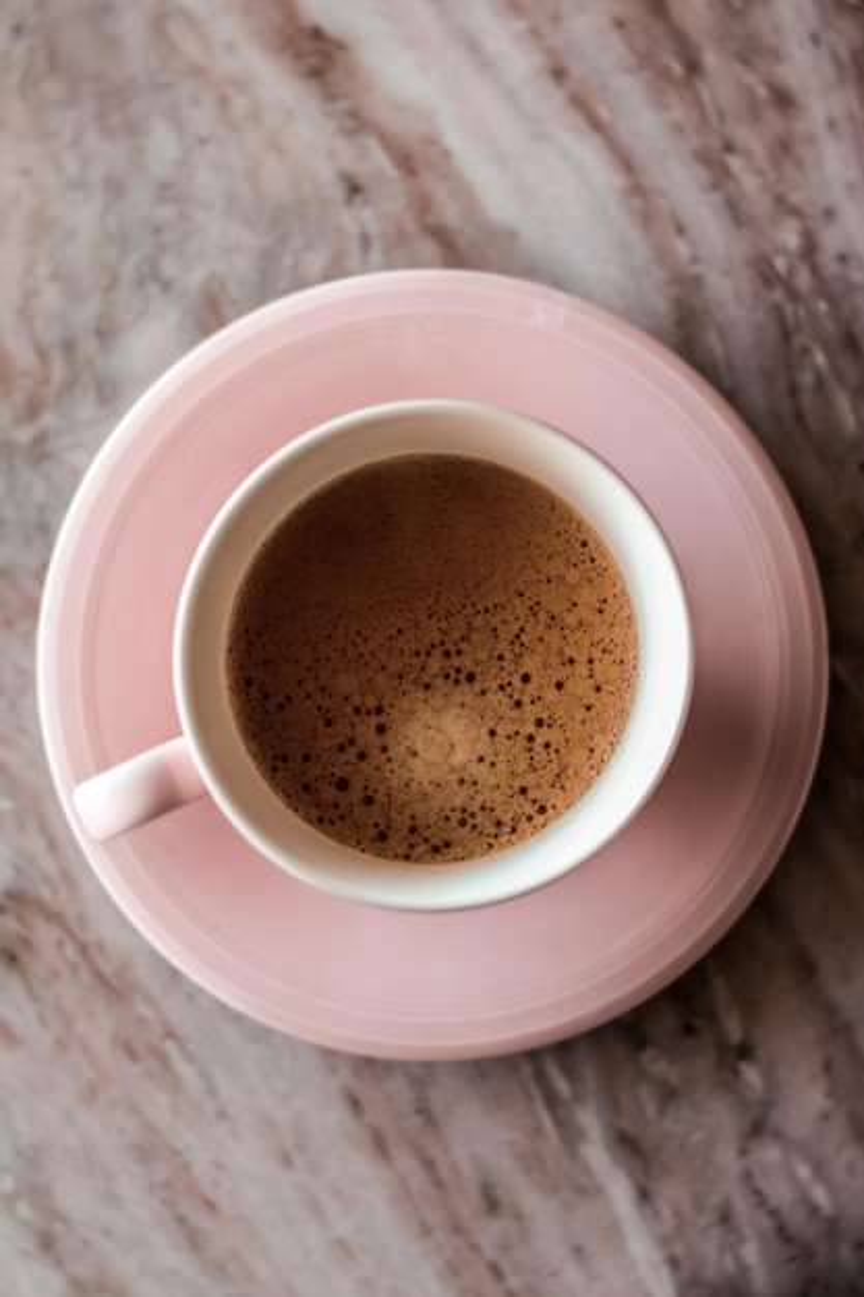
(1) the cup handle located at 137,790 how wide
In centimeters, please.
Solution: 1
(2) Does the coffee cup located at 421,661 fit in 15 cm of space side to side? Return a boolean.
Solution: True
(3) From this photo, how wide is the pink saucer located at 537,931? In centimeters, please.
Solution: 14
